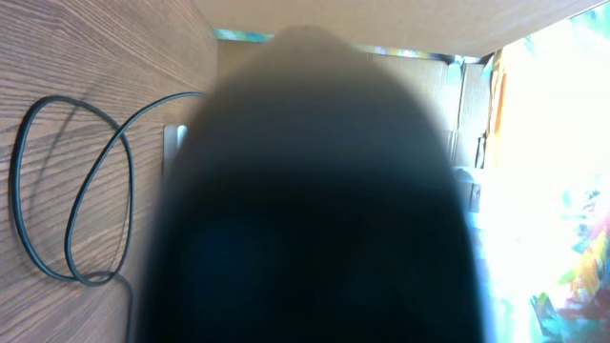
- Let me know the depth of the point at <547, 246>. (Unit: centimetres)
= 103.6
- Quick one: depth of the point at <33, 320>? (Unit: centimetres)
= 25.6
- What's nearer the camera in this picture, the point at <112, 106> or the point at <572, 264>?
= point at <112, 106>
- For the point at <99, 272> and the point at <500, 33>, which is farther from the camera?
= point at <500, 33>
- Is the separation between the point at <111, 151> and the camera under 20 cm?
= No
